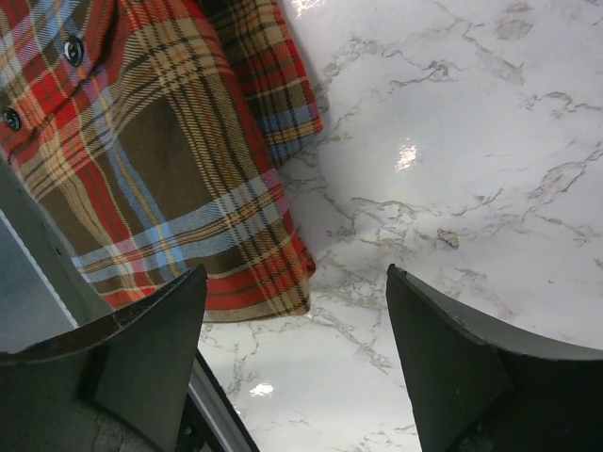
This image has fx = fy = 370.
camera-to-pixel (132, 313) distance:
0.098 m.
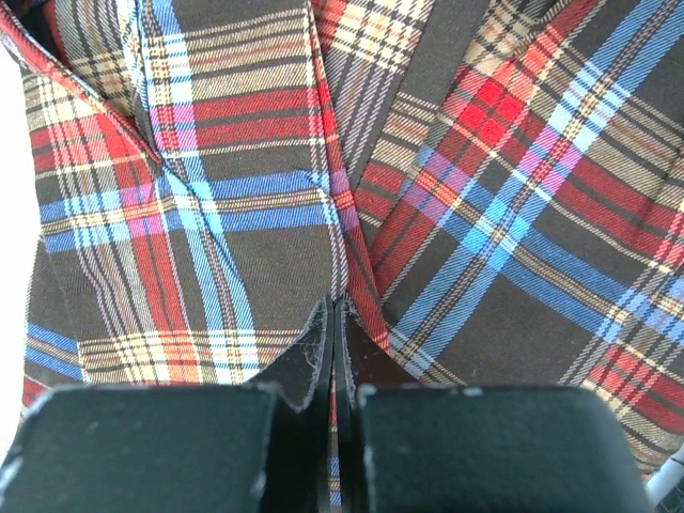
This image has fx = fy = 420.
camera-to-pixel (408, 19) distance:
0.127 m.
